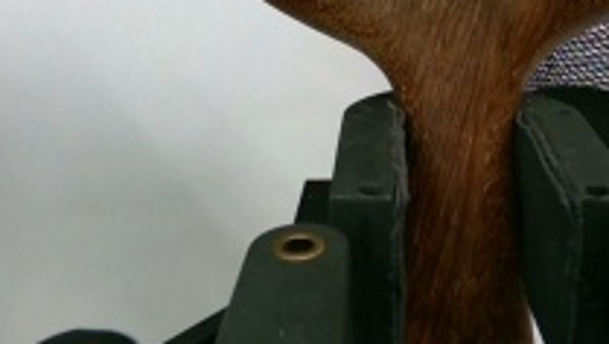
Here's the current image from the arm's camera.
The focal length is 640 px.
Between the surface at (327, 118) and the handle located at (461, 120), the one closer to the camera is the handle located at (461, 120).
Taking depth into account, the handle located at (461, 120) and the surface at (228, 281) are 18.3 cm apart.
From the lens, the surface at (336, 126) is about 31.2 cm away.
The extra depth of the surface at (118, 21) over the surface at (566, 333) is 31.9 cm.
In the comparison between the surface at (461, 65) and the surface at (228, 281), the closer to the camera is the surface at (461, 65).
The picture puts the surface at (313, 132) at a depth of 31.0 cm.
